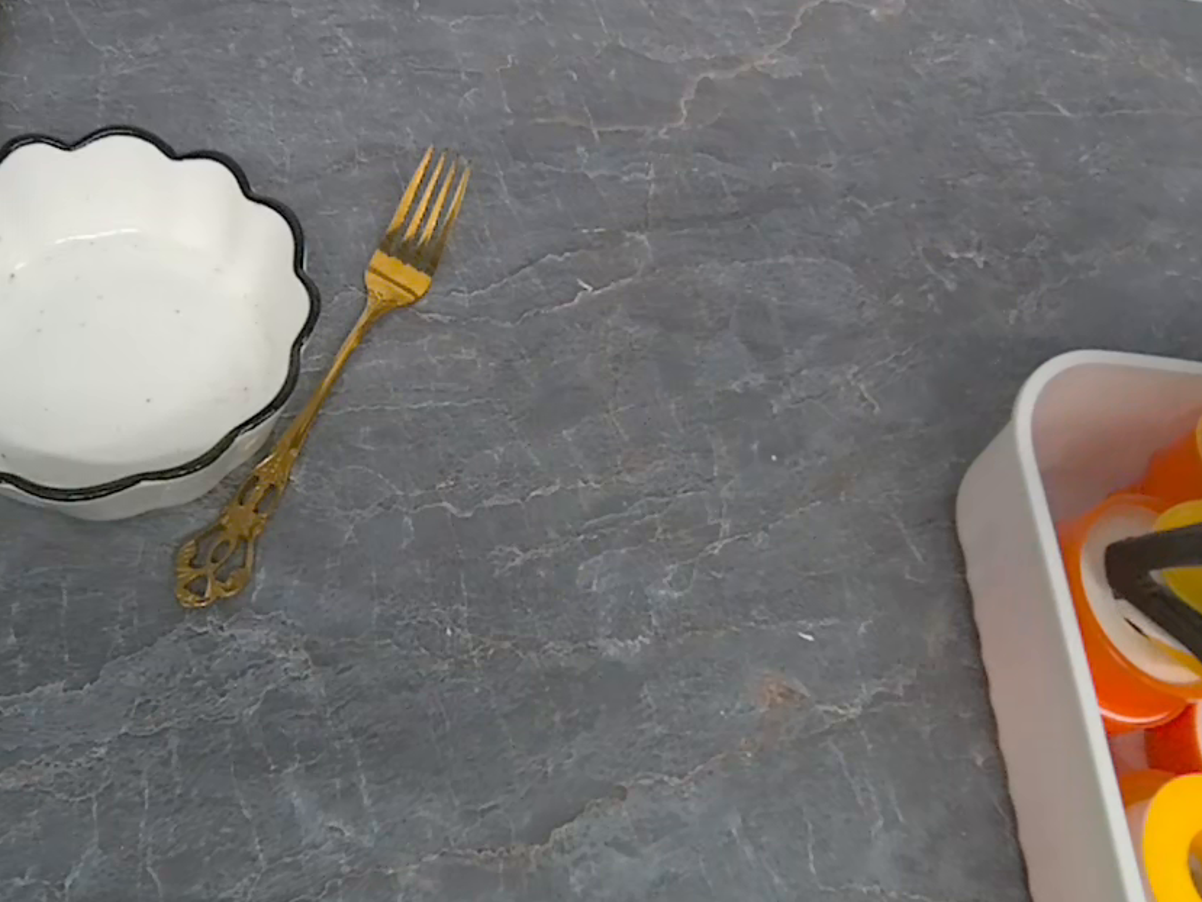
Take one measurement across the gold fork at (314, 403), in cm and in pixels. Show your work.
Real size ≈ 22.1 cm
Edges: (189, 606), (466, 159)
Size in the image = √((466 - 189)² + (606 - 159)²) = 526 px
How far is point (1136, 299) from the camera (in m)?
0.492
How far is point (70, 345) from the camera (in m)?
0.358
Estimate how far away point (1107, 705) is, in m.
0.343
